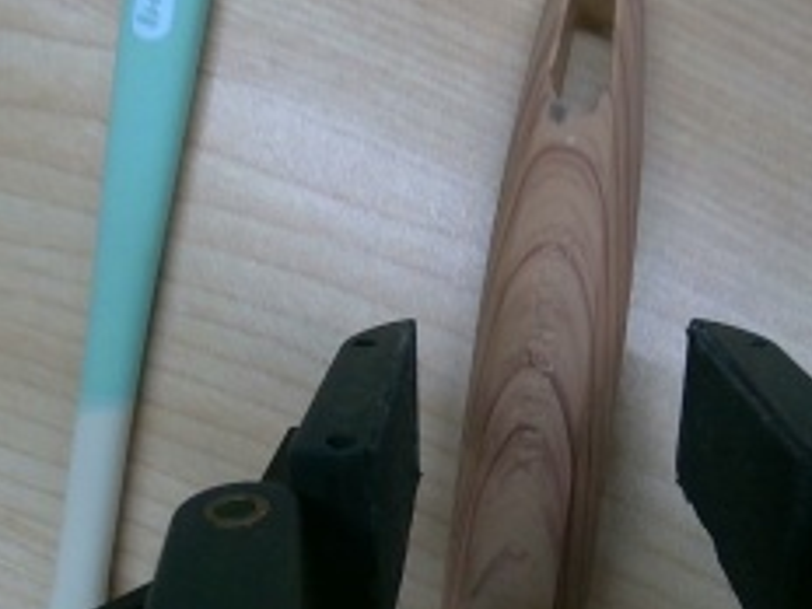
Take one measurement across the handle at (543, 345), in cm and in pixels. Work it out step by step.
Actual size ≈ 2.3 cm
Endpoints: (476, 336), (621, 356)
Apparent size = √((621 − 476)² + (356 − 336)²) = 146 px
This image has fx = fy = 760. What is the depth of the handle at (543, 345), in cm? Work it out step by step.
Distance from the camera = focal length × actual size / apparent size = 760 × 2.3 / 146 = 12.0 cm
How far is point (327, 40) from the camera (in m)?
0.14
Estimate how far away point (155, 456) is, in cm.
13.4
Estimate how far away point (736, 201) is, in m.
0.13
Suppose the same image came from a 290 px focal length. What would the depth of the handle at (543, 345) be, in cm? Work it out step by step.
Distance from the camera = focal length × actual size / apparent size = 290 × 2.3 / 146 = 4.6 cm
